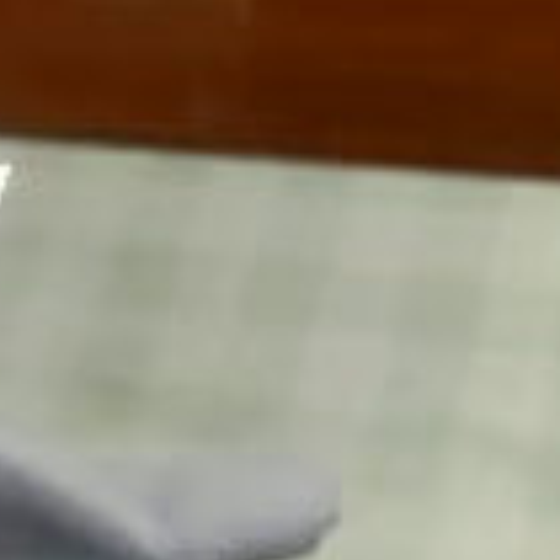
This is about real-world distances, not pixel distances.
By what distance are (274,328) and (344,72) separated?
139 mm

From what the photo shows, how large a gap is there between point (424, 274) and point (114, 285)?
0.15 m

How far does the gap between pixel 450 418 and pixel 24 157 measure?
0.913 ft

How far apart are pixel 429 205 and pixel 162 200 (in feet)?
0.45

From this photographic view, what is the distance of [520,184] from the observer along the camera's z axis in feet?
2.03

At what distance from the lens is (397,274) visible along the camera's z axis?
60.3 cm

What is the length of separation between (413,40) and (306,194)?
92mm

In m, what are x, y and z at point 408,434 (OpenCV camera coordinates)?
(0.058, 0.071, 0.561)

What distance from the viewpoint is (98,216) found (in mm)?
646

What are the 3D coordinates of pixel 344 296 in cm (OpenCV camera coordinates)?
(3.1, 0.8, 60.1)

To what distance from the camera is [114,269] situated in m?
0.63

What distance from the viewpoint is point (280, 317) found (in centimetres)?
60.0

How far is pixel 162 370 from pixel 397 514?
134 millimetres

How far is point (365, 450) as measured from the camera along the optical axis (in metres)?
0.56

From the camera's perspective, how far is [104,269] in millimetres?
628

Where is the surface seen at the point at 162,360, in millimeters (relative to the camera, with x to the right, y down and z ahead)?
(-58, 39, 596)

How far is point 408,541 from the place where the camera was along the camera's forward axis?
21.10 inches

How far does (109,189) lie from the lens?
65.3cm
